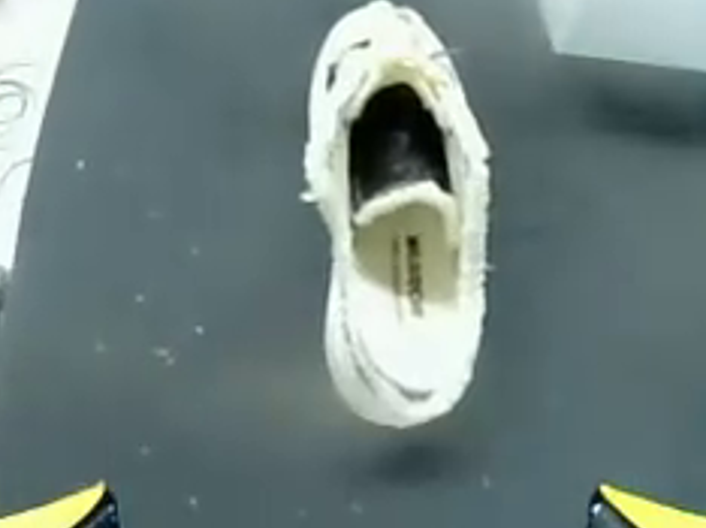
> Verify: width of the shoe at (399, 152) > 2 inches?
Yes
